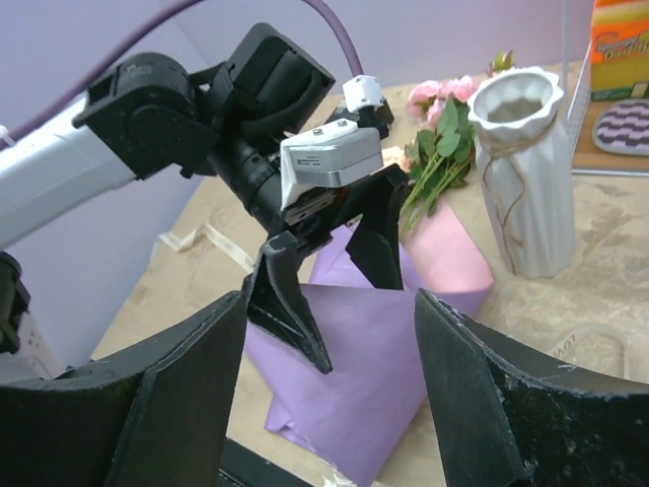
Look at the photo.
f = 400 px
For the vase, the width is 77 millimeters.
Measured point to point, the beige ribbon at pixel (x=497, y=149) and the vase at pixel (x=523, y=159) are 22 millimeters apart.
